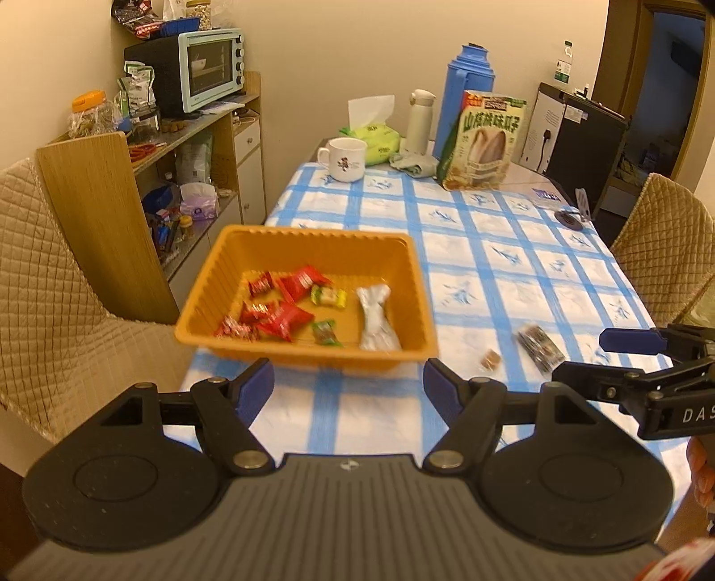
The dark wrapped snack seen at (539, 349) and the white bottle seen at (421, 119): how much farther off is the second one?

45.9 cm.

I want to know how far the tissue pack seen at (373, 134) is from the orange tray seen at (313, 250).

46.3 cm.

What's the distance between the silver wrapped bar seen at (378, 317) and the mint-green oven seen at (210, 67)?

120.0 cm.

From where this photo was taken, how far away is the mint-green oven seen at (210, 67)?

100.8 cm.

Which is more close to camera, the white mug seen at (342, 159) or the table seen at (514, 268)?

The table.

Which is closest to the camera between pixel (183, 234) and the small brown sweet seen at (489, 359)?

The small brown sweet seen at (489, 359).

Work out how far the blue flask seen at (453, 88) is from the camera's viewpoint.

68.8 cm.

